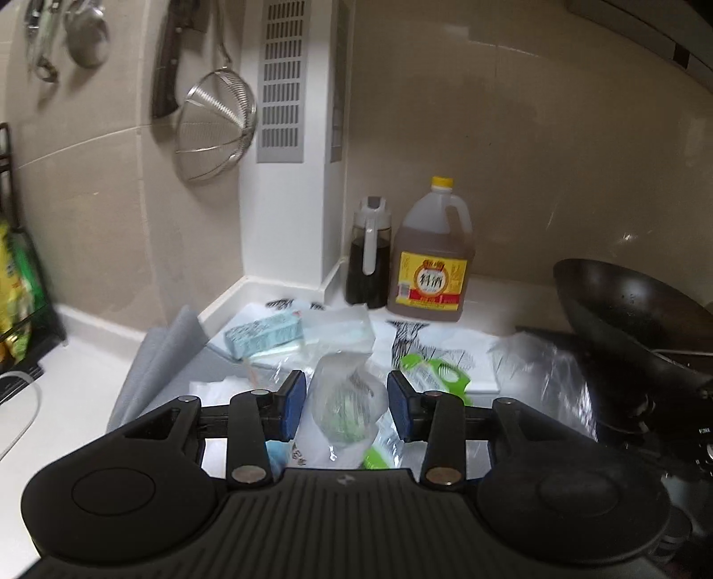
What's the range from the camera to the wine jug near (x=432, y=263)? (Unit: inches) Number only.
22.4

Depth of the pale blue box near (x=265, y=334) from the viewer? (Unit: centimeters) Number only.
49.3

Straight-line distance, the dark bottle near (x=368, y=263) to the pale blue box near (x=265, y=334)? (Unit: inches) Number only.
8.9

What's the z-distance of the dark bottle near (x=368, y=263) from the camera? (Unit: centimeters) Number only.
59.8

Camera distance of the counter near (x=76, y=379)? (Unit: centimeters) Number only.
39.8

